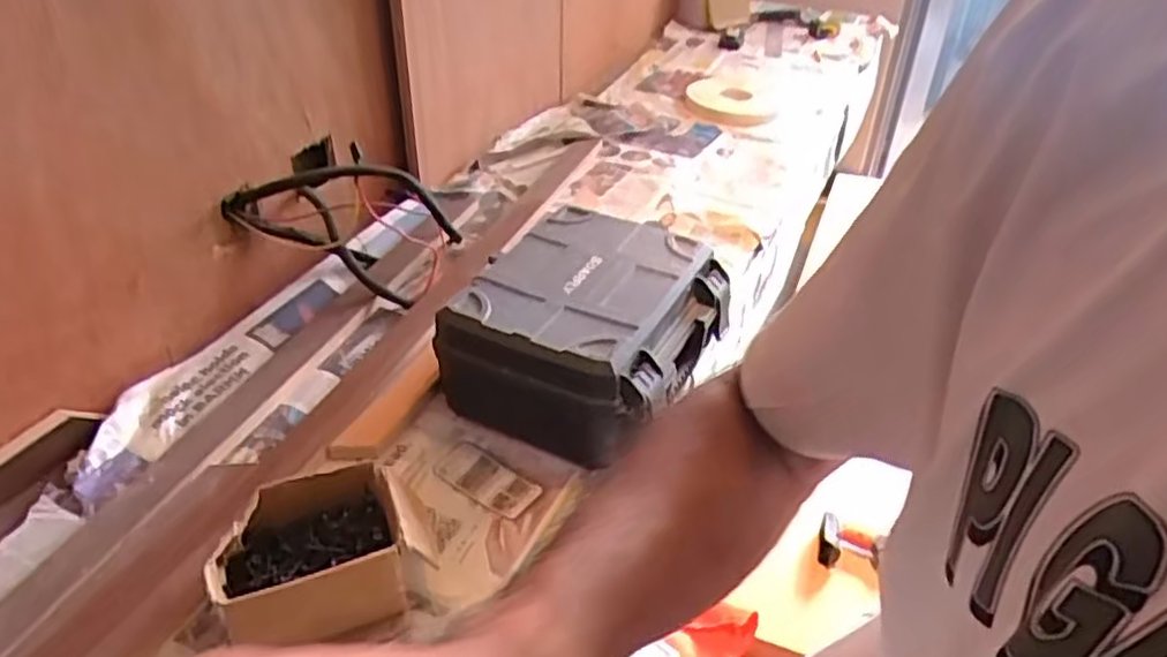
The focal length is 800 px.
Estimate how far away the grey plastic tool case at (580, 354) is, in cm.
84.4
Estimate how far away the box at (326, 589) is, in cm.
63.7
